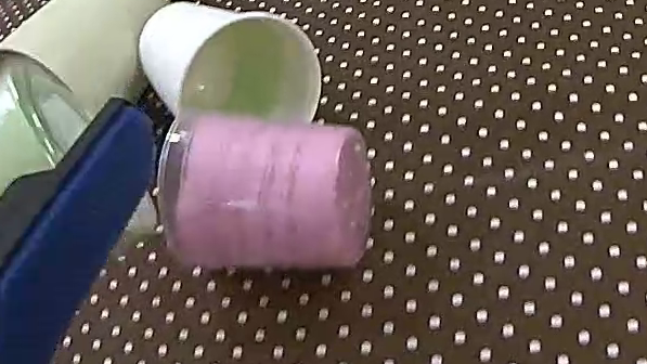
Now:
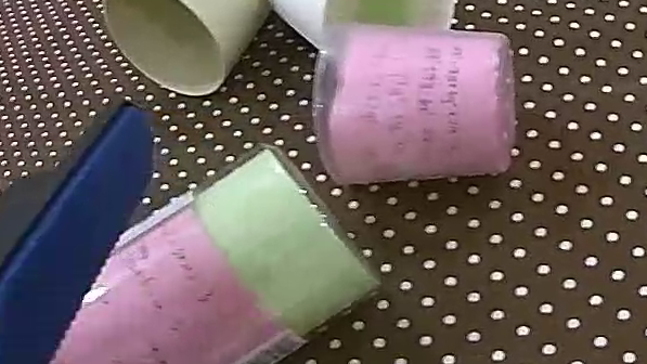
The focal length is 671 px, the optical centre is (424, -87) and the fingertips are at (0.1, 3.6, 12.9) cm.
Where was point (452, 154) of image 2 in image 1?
[295, 250]
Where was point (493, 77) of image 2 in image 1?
[334, 176]
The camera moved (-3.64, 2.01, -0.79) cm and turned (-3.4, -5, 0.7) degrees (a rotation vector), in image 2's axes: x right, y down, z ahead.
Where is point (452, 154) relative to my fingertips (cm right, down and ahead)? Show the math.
Same point in image 1: (295, 250)
Lens distortion: too large to triangulate
Depth by eye ≈ 23.5 cm
Right of the camera ≈ 1.0 cm
Down from the camera ≈ 8.9 cm
Offset = (right, down, depth) − fingertips = (1.0, 8.9, 23.5) − (0.1, 3.6, 12.9) = (0.9, 5.3, 10.6) cm
Would the fingertips close on that exact spot? no
